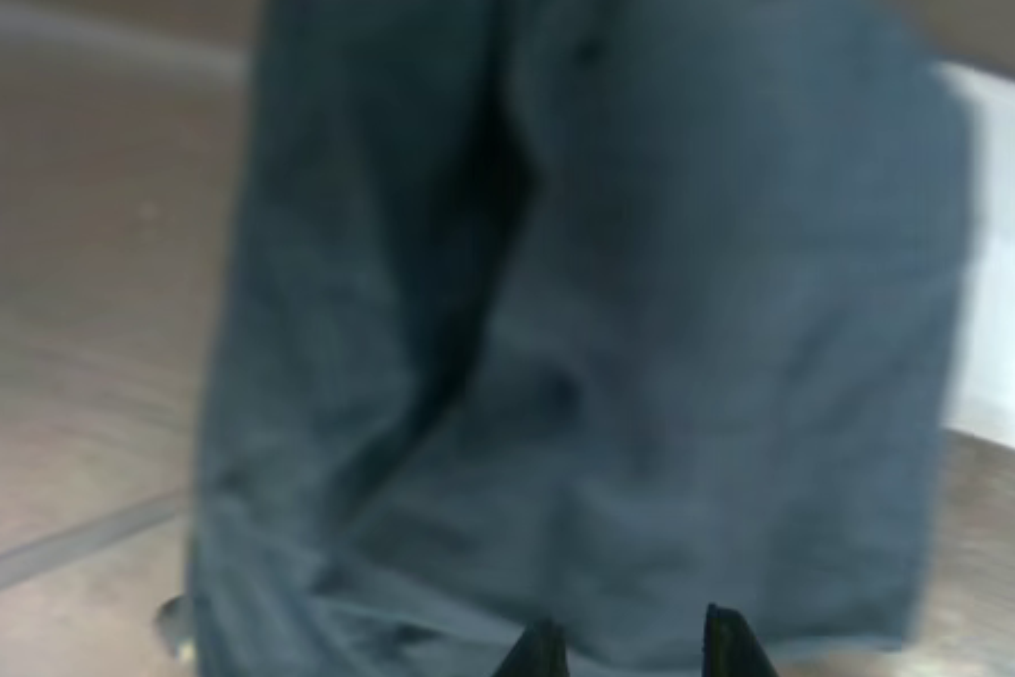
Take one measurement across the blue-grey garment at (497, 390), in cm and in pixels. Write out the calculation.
True size ≈ 14.6 cm
Edge pixels: (210, 390), (943, 390)
Size in pixels = 943 - 210 = 733 px
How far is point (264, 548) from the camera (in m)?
0.142
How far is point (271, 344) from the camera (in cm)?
13.5
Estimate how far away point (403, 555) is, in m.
0.136
